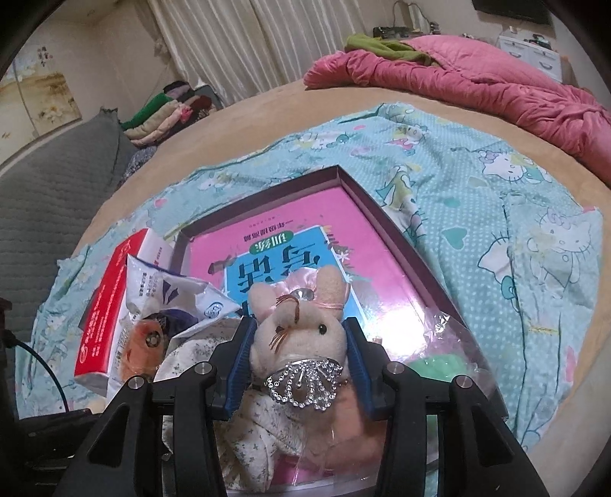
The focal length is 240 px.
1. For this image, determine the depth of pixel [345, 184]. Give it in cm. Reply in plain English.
From the viewpoint of this photo, pixel [345, 184] is 27.8 cm away.
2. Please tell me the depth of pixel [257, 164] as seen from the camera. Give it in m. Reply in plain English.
Pixel [257, 164] appears at a camera distance of 0.443 m.
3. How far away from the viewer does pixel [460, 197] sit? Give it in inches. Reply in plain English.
In this image, the depth of pixel [460, 197] is roughly 8.5 in.
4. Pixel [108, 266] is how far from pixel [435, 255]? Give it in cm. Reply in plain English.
In the real scene, pixel [435, 255] and pixel [108, 266] are separated by 34.3 cm, point to point.
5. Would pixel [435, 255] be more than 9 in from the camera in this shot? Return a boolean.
False
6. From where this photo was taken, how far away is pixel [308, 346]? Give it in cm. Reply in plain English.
Pixel [308, 346] appears at a camera distance of 9.6 cm.
